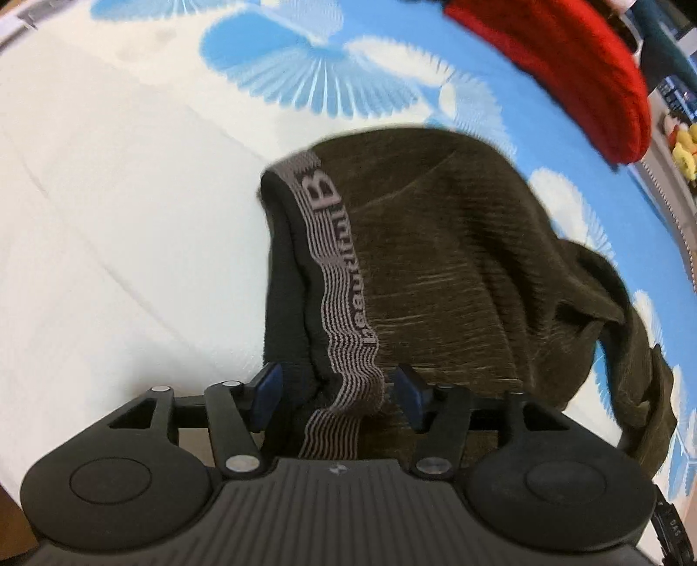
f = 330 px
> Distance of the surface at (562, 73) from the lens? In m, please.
I'd say 0.448 m.
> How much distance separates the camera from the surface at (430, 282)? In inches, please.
Somewhere near 9.0 in.
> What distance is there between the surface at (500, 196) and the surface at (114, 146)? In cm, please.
32.1 cm
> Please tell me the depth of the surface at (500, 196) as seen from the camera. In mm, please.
It's about 241 mm away.
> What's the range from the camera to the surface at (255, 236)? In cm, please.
The camera is 21.2 cm from the surface at (255, 236).
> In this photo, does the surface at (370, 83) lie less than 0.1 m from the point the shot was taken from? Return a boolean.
False
